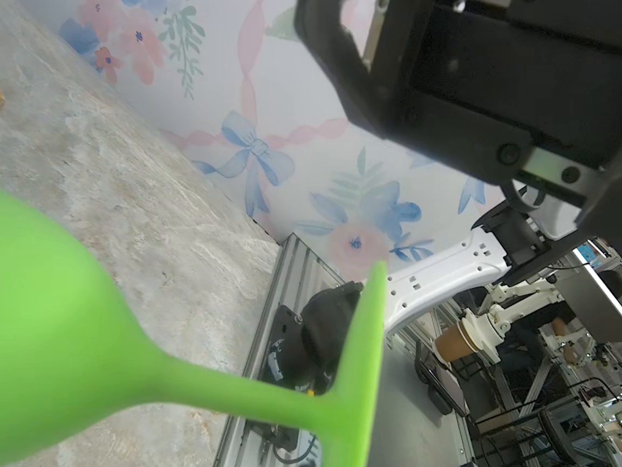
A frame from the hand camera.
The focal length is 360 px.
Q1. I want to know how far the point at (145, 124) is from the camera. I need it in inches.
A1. 23.2 inches

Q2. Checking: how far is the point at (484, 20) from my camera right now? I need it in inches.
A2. 5.5 inches

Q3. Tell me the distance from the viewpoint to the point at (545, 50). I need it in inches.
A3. 5.1 inches

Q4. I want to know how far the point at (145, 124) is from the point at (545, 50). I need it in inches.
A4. 22.8 inches

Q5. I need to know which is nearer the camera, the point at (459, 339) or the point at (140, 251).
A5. The point at (140, 251)

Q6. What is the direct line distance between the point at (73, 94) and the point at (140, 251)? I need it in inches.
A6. 9.3 inches

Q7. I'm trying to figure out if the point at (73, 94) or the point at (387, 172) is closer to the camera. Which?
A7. The point at (73, 94)

